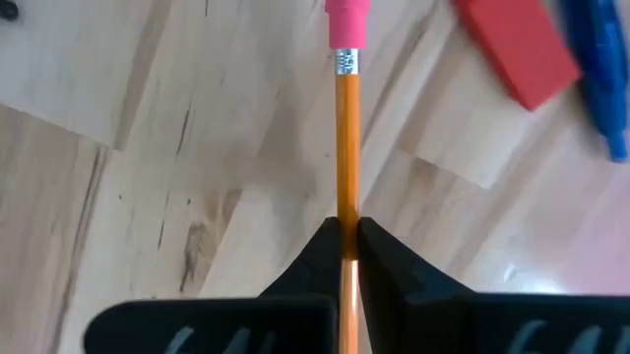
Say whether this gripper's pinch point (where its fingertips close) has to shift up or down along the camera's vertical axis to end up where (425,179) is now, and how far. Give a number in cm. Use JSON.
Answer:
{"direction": "up", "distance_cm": 1.8}

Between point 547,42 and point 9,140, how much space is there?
18.7 centimetres

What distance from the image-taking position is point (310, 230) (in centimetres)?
12.3

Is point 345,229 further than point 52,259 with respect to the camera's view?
No

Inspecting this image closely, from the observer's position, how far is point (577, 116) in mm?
119

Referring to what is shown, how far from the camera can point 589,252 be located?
0.440 feet

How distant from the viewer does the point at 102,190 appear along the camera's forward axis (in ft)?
0.375

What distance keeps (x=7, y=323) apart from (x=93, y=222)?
0.183 feet

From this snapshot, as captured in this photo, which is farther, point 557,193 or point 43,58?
point 557,193

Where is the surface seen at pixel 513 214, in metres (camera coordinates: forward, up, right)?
(0.128, -0.015, 0.077)

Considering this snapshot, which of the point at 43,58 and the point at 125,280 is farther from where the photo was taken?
the point at 125,280

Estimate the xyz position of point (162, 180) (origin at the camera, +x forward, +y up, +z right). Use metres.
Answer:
(0.115, -0.001, -0.057)

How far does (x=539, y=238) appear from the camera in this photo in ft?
0.430

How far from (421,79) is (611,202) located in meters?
0.096

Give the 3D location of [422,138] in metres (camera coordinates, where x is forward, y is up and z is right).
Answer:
(0.118, 0.015, 0.037)

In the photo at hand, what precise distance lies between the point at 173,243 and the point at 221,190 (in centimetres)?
2.9

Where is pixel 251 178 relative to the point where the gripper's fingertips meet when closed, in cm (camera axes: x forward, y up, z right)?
(0.8, 1.8, -3.6)

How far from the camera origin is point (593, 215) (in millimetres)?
130

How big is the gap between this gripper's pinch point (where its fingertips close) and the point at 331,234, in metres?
0.020

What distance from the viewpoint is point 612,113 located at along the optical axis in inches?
4.52

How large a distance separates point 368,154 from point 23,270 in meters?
0.137

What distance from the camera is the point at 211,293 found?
0.417 feet

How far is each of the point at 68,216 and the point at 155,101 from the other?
0.178 feet

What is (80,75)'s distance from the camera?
105 mm

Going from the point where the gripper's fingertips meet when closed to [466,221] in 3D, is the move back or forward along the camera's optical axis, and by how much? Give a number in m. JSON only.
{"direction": "forward", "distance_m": 0.018}
